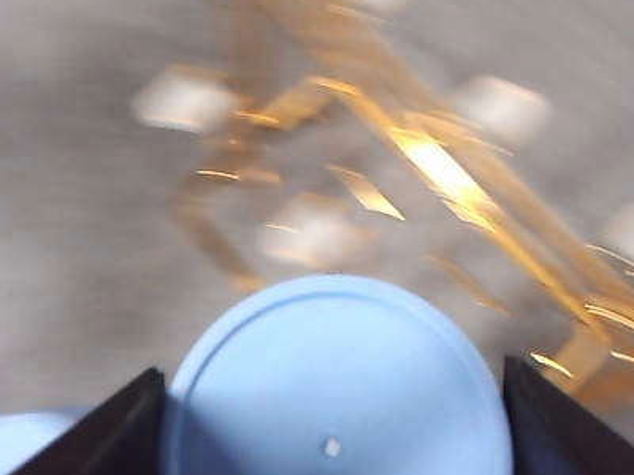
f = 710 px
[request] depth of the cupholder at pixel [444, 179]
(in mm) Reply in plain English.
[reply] About 430 millimetres.
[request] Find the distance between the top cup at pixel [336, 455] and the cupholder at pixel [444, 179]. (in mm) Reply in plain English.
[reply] Roughly 336 millimetres in a straight line.
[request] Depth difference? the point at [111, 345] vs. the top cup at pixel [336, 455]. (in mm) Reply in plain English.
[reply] My estimate is 293 millimetres.
